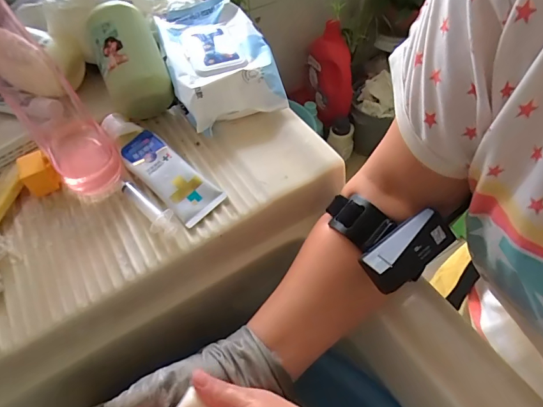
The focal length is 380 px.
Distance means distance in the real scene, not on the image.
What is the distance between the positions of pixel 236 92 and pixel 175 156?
0.098 metres

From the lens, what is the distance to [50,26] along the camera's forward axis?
0.439 metres

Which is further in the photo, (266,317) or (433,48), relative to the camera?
(266,317)

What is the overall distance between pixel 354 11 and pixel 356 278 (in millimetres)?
1517

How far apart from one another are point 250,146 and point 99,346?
241 mm

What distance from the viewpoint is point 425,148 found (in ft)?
0.895

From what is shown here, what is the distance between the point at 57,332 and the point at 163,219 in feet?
0.413

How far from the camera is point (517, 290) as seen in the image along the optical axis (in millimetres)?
264

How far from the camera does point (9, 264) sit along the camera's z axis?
34.5 cm

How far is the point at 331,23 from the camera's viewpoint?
1.409m

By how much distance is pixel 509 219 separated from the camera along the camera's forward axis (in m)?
0.246

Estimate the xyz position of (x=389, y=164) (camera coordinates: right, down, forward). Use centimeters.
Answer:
(9.9, -3.3, 32.1)

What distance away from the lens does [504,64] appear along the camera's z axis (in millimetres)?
211

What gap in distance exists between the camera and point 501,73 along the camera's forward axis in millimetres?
215

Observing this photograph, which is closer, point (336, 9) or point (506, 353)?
point (506, 353)

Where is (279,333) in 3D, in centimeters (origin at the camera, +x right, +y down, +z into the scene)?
(0.6, 10.8, 32.1)

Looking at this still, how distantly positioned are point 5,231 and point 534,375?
0.526 metres

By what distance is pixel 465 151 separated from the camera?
26.0 centimetres

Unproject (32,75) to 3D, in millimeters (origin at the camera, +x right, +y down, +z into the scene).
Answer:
(-264, -142, 409)

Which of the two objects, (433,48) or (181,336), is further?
(181,336)

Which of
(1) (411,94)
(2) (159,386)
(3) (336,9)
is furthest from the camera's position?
(3) (336,9)

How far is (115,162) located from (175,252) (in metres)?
0.120

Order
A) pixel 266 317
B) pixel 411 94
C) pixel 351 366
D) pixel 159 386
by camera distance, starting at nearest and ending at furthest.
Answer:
pixel 411 94 < pixel 159 386 < pixel 266 317 < pixel 351 366
